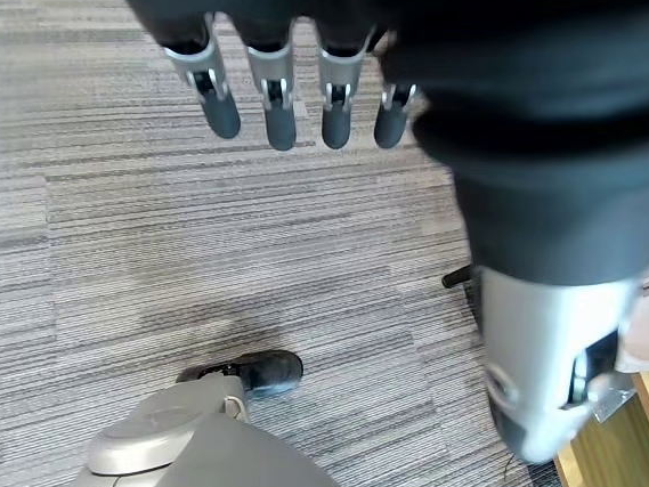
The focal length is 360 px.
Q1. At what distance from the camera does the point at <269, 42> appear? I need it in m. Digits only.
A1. 0.144

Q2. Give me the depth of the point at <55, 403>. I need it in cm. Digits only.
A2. 50.0

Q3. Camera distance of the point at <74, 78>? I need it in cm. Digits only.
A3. 70.6

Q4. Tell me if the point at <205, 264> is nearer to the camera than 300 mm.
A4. no

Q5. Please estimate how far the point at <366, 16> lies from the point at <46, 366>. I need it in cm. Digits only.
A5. 64.5

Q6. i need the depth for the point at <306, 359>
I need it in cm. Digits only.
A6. 60.1

